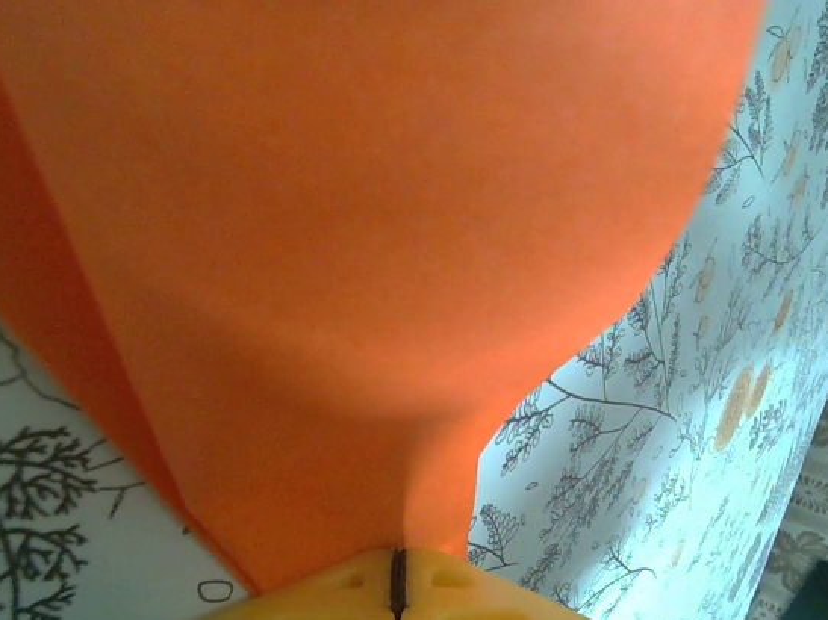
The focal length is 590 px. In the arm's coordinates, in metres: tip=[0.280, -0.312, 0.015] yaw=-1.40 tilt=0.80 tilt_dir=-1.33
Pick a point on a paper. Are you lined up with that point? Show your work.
Paper: pixel (348, 271)
Going straight down, the gripper lands at: (384, 570)
Gap right in the picture: about -0.006 m
Gap up in the picture: about 0.051 m
Picture right, in the arm's axes = (cos(yaw), sin(yaw)) = (cos(-1.40), sin(-1.40)) = (0.170, -0.985)
Picture up, in the arm's axes = (-sin(yaw), cos(yaw)) = (0.985, 0.170)
Move = gap right * picture right + gap up * picture up = -0.006 * (0.170, -0.985) + 0.051 * (0.985, 0.170) = (0.049, 0.015) m
Goal = tip + move = (0.280, -0.312) + (0.049, 0.015) = (0.329, -0.297) m
Distance to move = sqrt(0.049^2 + 0.015^2) = 0.051 m
Lined up (within 0.02 m)? 0.051 >= 0.02, so no
